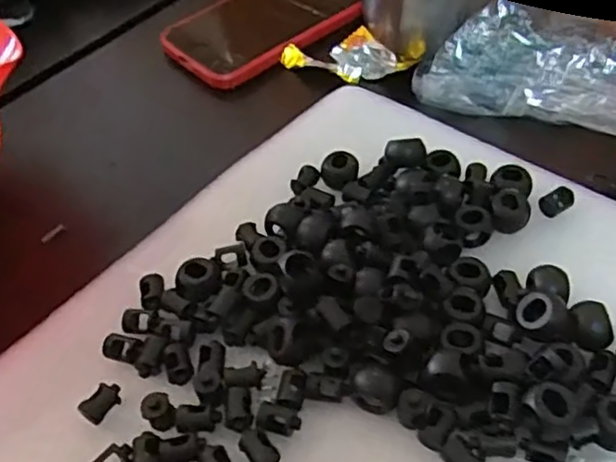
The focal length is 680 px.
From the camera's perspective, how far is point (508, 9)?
0.32 metres

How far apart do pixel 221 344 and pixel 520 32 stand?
204 mm

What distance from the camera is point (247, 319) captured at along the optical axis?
0.26 metres

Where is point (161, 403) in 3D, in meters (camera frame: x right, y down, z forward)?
(-0.050, 0.060, 0.239)

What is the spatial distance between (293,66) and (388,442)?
23.2cm

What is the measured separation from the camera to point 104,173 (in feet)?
1.18

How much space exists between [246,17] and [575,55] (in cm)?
35.3

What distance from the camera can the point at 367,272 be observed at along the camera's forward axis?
10.22 inches

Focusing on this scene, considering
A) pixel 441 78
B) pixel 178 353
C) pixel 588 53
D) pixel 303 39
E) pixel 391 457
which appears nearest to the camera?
pixel 391 457

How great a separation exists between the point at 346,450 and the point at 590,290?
0.380ft

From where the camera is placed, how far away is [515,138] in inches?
14.03

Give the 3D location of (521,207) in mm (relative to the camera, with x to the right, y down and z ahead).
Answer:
(89, -10, 281)

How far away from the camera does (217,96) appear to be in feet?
1.32

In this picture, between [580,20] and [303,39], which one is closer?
[580,20]

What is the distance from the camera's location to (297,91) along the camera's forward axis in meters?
0.39

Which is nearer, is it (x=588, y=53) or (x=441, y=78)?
(x=588, y=53)

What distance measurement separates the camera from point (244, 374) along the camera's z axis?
24.6cm

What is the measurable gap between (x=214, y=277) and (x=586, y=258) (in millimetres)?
152

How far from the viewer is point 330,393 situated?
9.58 inches

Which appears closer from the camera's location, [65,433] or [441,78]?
[65,433]

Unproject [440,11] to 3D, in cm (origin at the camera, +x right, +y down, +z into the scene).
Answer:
(7.0, -11.6, 35.8)

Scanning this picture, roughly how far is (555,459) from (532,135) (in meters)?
0.19

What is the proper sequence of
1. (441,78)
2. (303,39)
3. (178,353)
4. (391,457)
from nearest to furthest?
(391,457) → (178,353) → (441,78) → (303,39)
